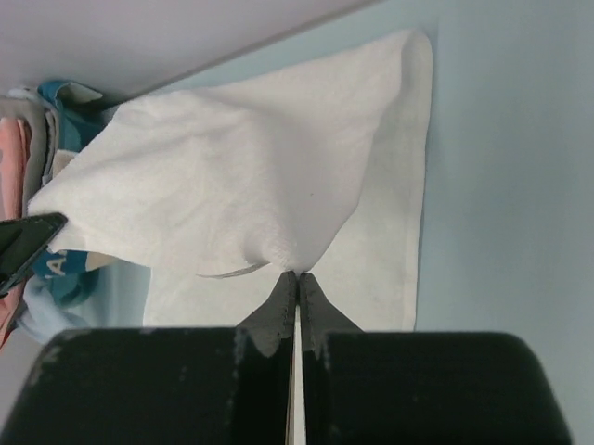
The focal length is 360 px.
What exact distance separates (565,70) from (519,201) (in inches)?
3.10

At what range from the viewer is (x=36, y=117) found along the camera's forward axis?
49.2 cm

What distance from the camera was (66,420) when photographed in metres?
0.029

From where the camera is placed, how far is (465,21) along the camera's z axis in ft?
0.786

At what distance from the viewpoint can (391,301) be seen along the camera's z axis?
26.7cm

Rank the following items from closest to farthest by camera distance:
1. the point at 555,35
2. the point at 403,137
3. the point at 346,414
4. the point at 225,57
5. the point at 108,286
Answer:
the point at 346,414 → the point at 555,35 → the point at 403,137 → the point at 225,57 → the point at 108,286

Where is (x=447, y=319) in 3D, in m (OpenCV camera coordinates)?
(0.104, 0.076, 0.240)

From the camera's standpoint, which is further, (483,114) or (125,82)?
(125,82)

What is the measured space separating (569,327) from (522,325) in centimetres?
2.4

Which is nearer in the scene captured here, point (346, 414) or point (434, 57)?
point (346, 414)

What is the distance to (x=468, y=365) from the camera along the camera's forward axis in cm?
3.2

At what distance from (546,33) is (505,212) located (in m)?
0.109

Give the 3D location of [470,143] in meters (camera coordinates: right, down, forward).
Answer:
(0.116, -0.044, 0.235)

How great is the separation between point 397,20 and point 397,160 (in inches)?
4.24

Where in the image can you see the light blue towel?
(37, 313)

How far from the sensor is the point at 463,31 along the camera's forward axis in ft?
0.788

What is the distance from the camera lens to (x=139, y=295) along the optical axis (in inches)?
19.50

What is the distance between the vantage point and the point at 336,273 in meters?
0.296
